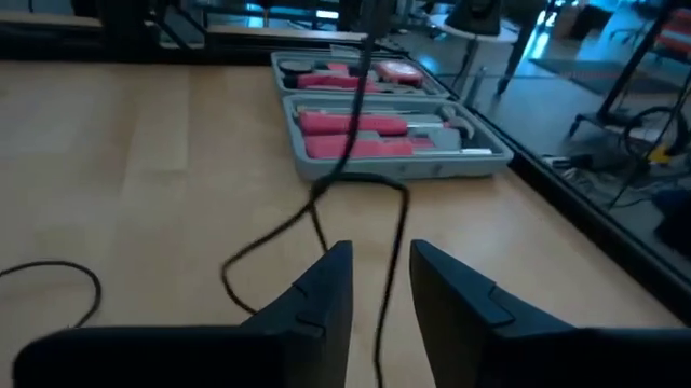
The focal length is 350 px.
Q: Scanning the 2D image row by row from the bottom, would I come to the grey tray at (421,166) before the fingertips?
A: No
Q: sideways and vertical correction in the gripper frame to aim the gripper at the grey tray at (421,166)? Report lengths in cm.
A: 5.2cm right, 2.7cm down
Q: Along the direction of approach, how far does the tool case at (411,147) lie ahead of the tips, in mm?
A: Roughly 208mm
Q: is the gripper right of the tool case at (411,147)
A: No
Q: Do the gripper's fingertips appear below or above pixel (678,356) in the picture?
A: Above
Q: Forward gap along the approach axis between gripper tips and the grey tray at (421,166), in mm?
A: Roughly 194mm
